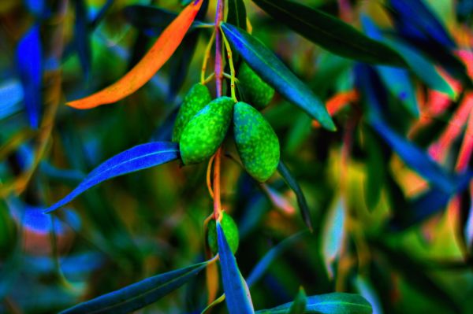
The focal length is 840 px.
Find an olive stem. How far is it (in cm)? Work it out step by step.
Pixel: (231, 65)
Opposite edges: (221, 28), (236, 101)
Apparent size = sqrt((236 - 221)**2 + (101 - 28)**2) = 75 px
Physical size ~ 2.1 cm
Depth = focal length * physical size / apparent size = 840 * 2.1 / 75 = 23.5 cm
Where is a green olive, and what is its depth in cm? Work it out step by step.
Pixel: (255, 142)
Opposite edges: (241, 101), (267, 179)
Apparent size = sqrt((267 - 241)**2 + (179 - 101)**2) = 82 px
Physical size ~ 2.1 cm
Depth = focal length * physical size / apparent size = 840 * 2.1 / 82 = 21.5 cm
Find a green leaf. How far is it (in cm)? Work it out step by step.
Pixel: (277, 74)
Opposite edges: (222, 23), (335, 128)
Apparent size = sqrt((335 - 222)**2 + (128 - 23)**2) = 154 px
Physical size ~ 4.3 cm
Depth = focal length * physical size / apparent size = 840 * 4.3 / 154 = 23.5 cm
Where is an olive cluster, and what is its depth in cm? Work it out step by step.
Pixel: (217, 121)
Opposite edges: (179, 113), (277, 138)
Apparent size = sqrt((277 - 179)**2 + (138 - 113)**2) = 101 px
Physical size ~ 2.6 cm
Depth = focal length * physical size / apparent size = 840 * 2.6 / 101 = 21.6 cm
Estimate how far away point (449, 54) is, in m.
0.334
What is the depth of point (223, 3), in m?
0.249
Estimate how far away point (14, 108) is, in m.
0.328
